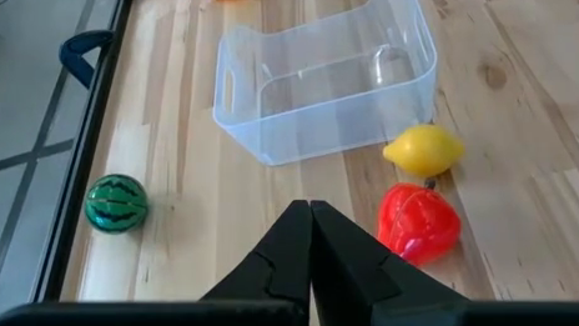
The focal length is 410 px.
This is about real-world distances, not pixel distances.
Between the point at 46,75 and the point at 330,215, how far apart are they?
2963 mm

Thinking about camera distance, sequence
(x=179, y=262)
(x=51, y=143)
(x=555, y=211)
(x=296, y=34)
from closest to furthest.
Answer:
(x=555, y=211) < (x=179, y=262) < (x=296, y=34) < (x=51, y=143)

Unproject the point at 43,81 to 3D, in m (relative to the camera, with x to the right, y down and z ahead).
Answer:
(-1.578, -0.520, 2.511)

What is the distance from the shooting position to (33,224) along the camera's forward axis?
1854 mm

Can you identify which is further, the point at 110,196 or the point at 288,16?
the point at 288,16

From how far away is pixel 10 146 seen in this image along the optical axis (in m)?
2.258

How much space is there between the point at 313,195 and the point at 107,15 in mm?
2822

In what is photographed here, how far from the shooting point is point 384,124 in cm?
37.3

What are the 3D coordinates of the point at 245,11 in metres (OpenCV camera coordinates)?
(-0.064, -0.217, 0.570)

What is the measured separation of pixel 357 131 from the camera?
1.238 ft

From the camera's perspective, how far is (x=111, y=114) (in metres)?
0.551

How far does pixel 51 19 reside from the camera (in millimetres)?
2932

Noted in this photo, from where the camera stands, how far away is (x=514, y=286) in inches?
11.41

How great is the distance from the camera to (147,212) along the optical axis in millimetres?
439

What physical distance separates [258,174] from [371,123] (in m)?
0.125

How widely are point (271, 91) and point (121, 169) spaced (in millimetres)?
206

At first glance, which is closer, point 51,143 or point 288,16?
point 288,16

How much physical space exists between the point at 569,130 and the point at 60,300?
504 mm

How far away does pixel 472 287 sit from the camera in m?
0.298

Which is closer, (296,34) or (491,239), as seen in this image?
(491,239)

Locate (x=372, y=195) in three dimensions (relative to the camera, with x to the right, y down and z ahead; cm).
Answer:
(7.3, 2.8, 36.1)

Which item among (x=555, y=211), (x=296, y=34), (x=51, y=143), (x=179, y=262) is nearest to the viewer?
(x=555, y=211)

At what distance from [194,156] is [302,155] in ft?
0.439
